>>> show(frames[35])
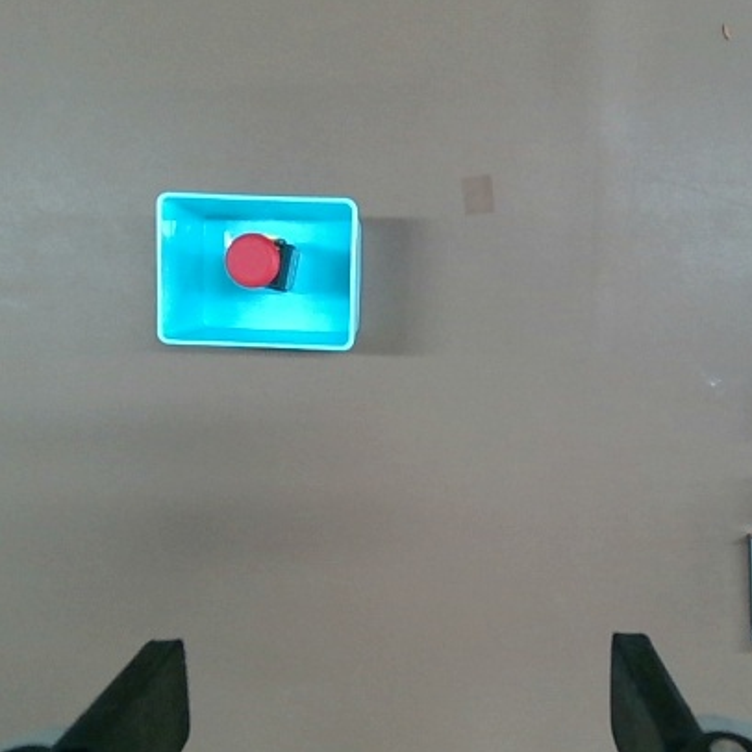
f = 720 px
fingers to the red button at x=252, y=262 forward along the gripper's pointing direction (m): 0.35
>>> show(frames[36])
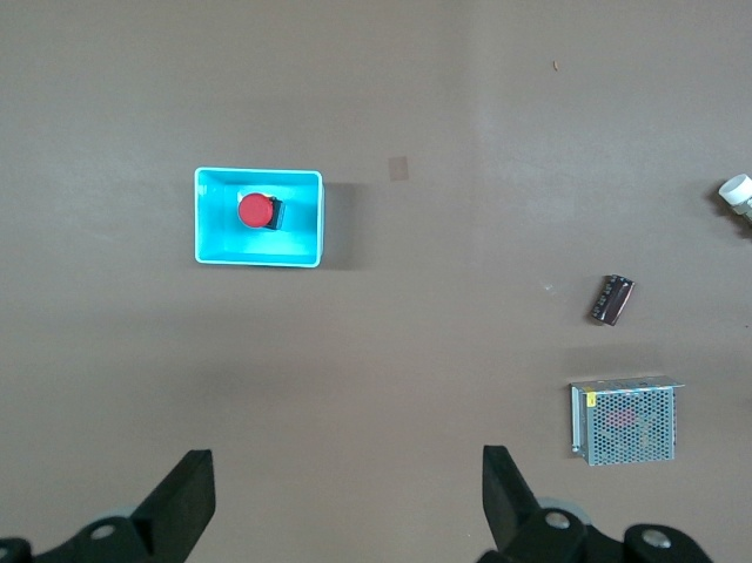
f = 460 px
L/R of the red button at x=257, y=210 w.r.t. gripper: left
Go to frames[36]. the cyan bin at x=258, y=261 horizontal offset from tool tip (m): 0.13 left
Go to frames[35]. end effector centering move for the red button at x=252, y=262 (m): 0.13 left, 0.12 up
